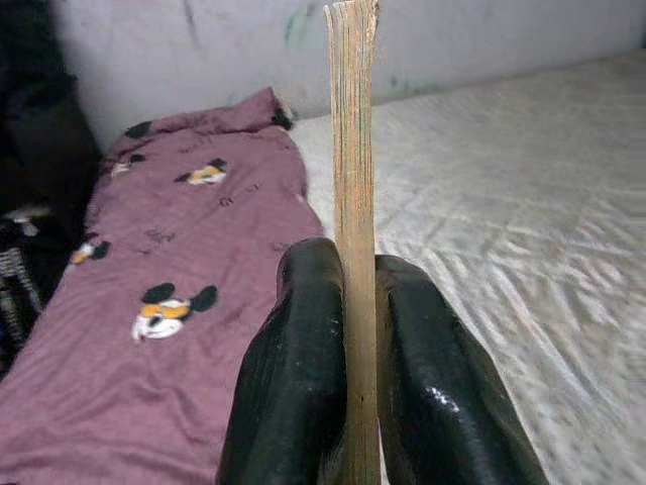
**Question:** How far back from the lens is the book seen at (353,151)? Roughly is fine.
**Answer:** 9 centimetres

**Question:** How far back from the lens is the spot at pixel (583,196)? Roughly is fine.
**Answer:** 75 centimetres

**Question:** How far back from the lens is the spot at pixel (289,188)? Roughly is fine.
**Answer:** 89 centimetres

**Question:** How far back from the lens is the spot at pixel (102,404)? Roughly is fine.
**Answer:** 51 centimetres

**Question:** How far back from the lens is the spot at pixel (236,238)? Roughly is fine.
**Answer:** 76 centimetres

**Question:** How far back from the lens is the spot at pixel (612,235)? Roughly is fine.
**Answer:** 65 centimetres

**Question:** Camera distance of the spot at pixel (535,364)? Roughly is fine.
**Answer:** 48 centimetres

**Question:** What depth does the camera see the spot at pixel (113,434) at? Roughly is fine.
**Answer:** 47 centimetres

